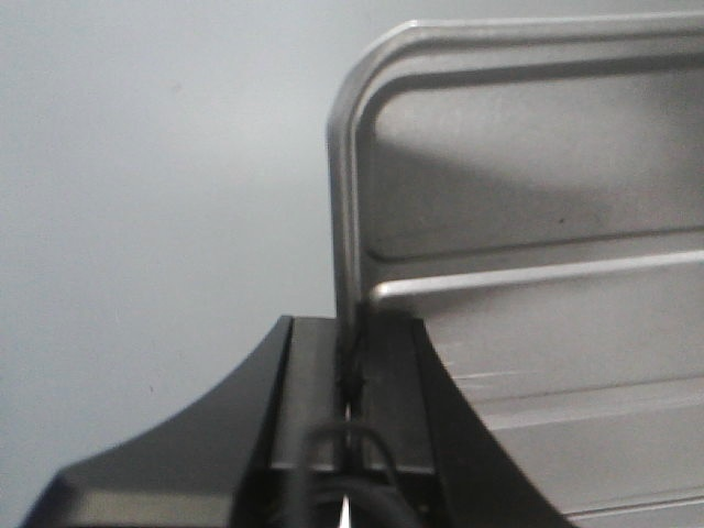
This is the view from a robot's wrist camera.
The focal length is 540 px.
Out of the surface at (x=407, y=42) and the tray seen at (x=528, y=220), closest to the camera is the surface at (x=407, y=42).
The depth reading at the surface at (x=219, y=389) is 8.8 cm.
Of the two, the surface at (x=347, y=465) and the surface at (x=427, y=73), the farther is the surface at (x=427, y=73).
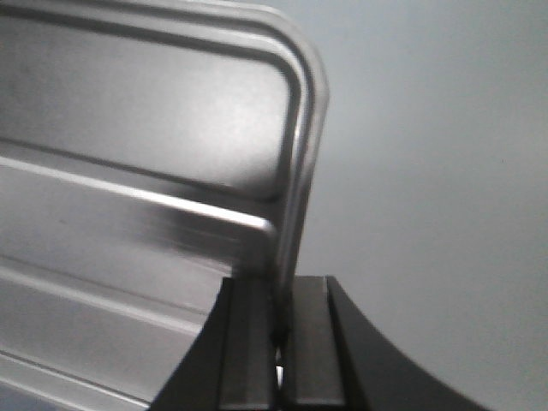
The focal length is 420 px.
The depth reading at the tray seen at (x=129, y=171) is 12.6 cm.
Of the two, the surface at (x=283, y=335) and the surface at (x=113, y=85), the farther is the surface at (x=113, y=85).
